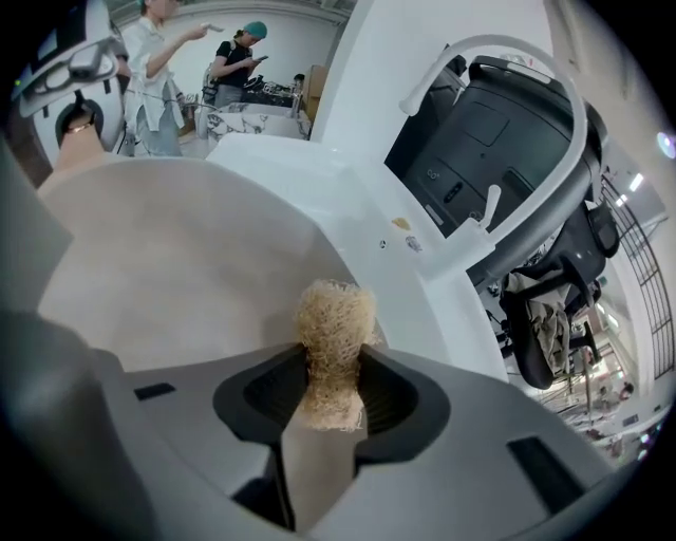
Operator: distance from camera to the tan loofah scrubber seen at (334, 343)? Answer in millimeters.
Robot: 96 mm
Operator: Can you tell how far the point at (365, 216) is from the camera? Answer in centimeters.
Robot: 35.0 cm
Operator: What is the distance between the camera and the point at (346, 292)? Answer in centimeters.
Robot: 10.6 cm
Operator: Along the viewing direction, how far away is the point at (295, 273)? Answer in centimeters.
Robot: 15.9 cm
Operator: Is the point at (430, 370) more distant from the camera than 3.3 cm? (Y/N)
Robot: Y
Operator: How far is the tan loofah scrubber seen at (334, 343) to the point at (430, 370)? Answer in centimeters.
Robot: 5.7 cm
